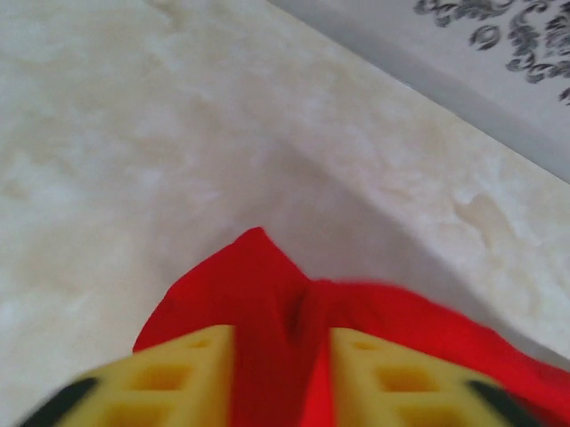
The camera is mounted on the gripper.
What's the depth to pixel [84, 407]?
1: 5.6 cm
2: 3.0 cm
1
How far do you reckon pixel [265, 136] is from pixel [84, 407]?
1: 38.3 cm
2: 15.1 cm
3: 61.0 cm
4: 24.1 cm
2
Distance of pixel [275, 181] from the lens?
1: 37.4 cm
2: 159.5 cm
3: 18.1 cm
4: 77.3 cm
3
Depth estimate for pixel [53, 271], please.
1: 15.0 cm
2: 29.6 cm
1
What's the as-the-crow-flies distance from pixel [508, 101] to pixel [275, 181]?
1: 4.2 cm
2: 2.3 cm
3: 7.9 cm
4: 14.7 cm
4
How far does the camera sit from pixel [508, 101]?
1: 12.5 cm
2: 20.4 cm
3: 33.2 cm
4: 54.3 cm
2
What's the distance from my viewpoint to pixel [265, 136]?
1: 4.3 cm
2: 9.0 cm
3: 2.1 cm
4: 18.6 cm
4
